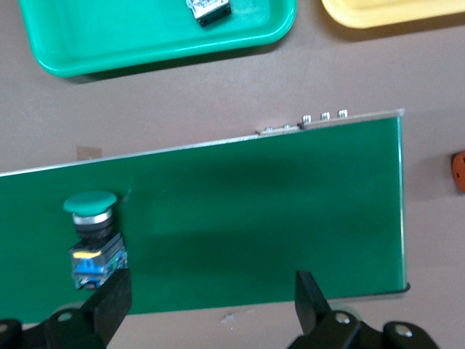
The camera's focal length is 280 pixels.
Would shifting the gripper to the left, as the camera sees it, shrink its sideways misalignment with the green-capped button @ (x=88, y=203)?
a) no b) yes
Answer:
b)
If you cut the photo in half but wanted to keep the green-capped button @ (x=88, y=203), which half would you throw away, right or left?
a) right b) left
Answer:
a)
